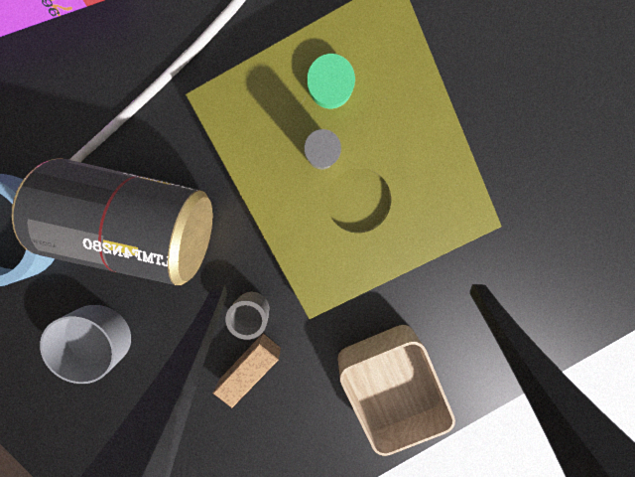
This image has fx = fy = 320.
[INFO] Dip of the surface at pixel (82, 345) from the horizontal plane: 0°
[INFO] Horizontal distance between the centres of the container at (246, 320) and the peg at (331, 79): 19.9 cm
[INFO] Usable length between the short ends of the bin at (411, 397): 9.1 cm
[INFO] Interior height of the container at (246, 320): 2.4 cm
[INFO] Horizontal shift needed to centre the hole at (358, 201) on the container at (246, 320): 13.7 cm
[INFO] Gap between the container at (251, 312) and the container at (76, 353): 9.9 cm
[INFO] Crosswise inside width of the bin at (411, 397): 7.3 cm
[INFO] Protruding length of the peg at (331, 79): 1.2 cm
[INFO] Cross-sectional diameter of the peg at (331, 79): 3.4 cm
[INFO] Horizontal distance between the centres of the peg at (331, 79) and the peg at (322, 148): 5.1 cm
